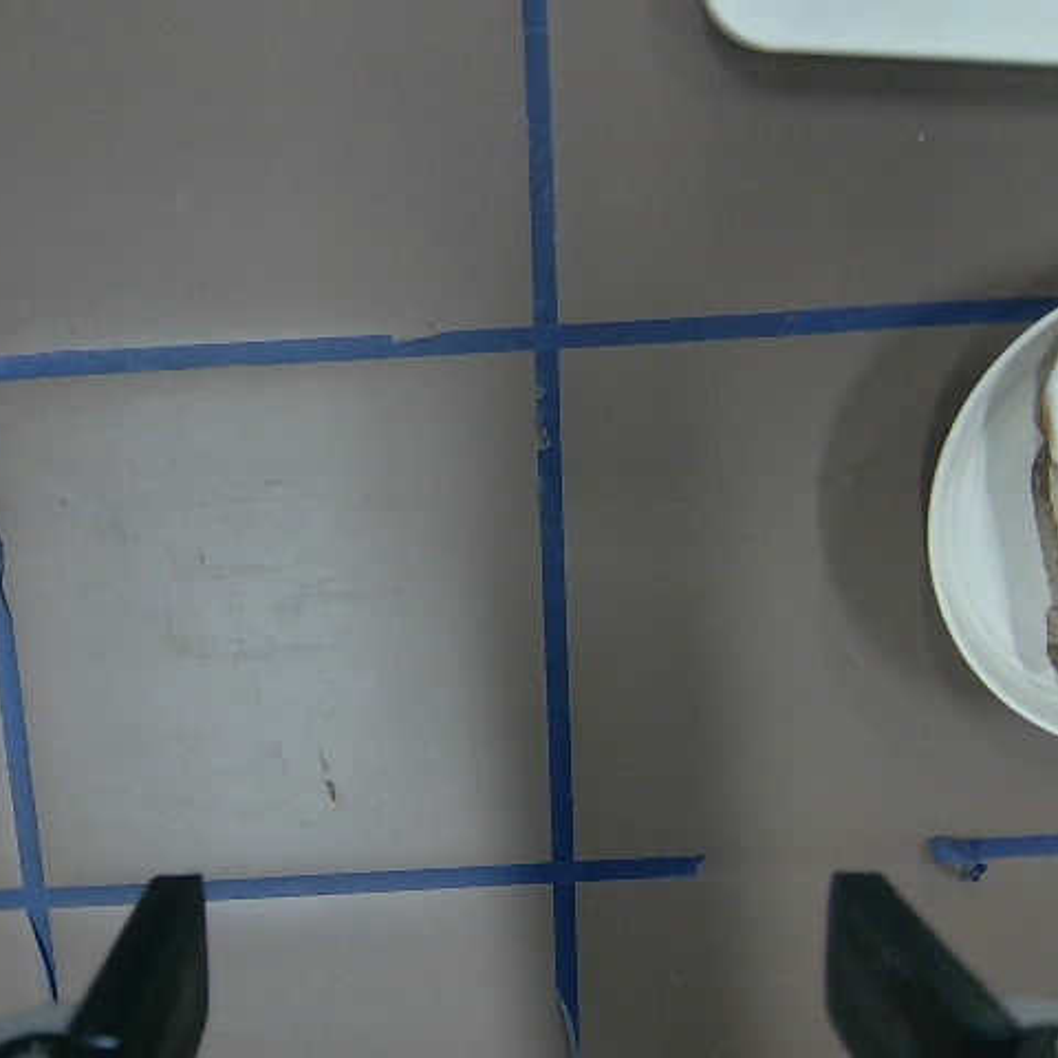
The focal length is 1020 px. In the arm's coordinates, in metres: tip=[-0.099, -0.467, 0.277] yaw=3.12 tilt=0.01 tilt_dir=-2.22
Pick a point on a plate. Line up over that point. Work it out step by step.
Plate: pixel (984, 541)
Going straight down, the gripper lands at: (460, 594)
Offset right in the picture ≈ 0.222 m
Offset up in the picture ≈ 0.019 m
Picture right, in the arm's axes = (cos(yaw), sin(yaw)) = (cos(3.12), sin(3.12)) = (-1.000, 0.022)
Picture up, in the arm's axes = (-sin(yaw), cos(yaw)) = (-0.022, -1.000)
Move = offset right × picture right + offset up × picture up = 0.222 × (-1.000, 0.022) + 0.019 × (-0.022, -1.000) = (-0.222, -0.014) m
Goal = tip + move = (-0.099, -0.467) + (-0.222, -0.014) = (-0.321, -0.481) m
Length of the move = √((-0.222)² + (-0.014)²) = 0.222 m
Lined up already (within 0.02 m)? 0.222 ≥ 0.02, so no
